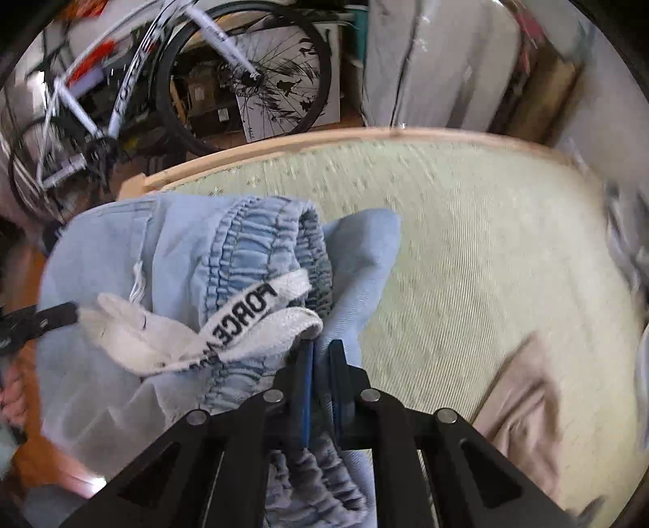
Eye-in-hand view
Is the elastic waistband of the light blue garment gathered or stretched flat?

Gathered

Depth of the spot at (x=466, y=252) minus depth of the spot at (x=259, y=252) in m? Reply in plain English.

Just about 0.086 m.

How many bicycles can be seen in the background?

There is one bicycle.

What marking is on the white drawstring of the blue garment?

Black printed lettering

